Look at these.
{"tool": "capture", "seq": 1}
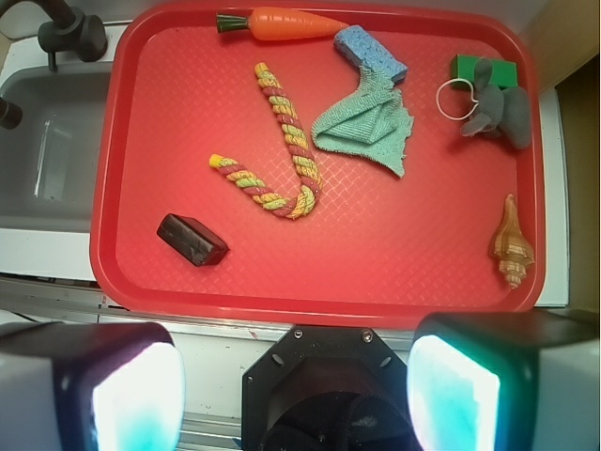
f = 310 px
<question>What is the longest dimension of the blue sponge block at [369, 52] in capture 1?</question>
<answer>About 81 mm.</answer>
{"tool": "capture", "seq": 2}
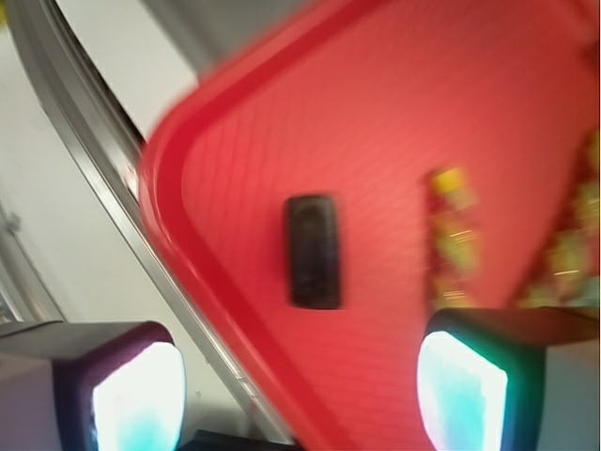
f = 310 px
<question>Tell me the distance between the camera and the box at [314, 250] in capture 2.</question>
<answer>About 166 mm.</answer>
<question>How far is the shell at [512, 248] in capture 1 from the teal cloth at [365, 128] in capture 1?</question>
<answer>About 181 mm.</answer>
